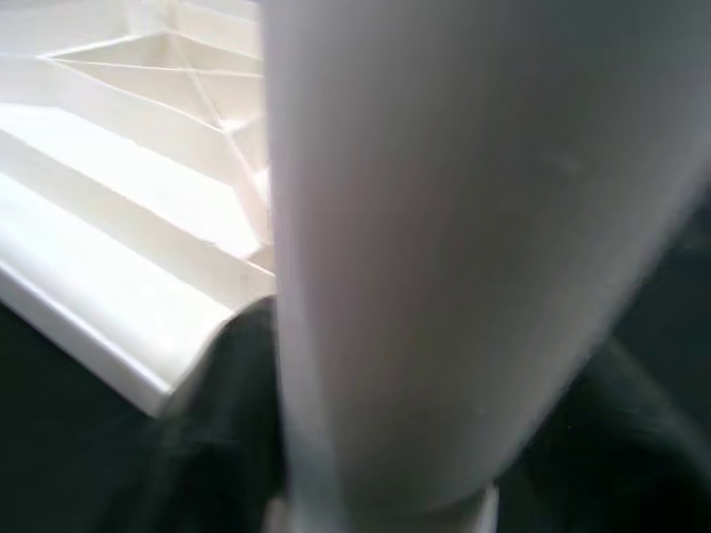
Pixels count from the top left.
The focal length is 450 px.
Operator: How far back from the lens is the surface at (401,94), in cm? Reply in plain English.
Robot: Along the camera's viewing axis, the surface at (401,94) is 4.7 cm out.
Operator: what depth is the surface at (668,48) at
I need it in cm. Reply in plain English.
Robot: The z-distance from the camera to the surface at (668,48) is 4.3 cm.
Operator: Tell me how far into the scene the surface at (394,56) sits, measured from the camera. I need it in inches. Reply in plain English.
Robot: The range from the camera to the surface at (394,56) is 1.8 in.
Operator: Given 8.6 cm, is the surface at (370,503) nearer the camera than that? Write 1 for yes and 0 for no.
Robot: 1
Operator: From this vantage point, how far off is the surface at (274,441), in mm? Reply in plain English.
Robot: From the viewpoint of this photo, the surface at (274,441) is 60 mm away.
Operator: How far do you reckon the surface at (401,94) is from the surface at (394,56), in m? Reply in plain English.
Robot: The 3D distance between the surface at (401,94) and the surface at (394,56) comes to 0.004 m.
